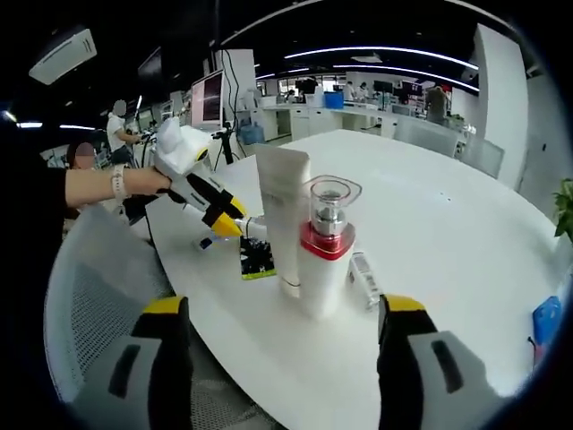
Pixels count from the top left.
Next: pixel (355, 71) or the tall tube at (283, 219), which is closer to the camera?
The tall tube at (283, 219)

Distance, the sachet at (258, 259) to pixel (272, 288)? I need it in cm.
6.0 centimeters

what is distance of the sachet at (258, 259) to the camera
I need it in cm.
29.1 centimeters

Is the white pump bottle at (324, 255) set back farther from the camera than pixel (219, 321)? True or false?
False

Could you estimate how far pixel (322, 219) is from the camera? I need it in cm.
13.1 centimeters

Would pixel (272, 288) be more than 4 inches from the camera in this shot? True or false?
True

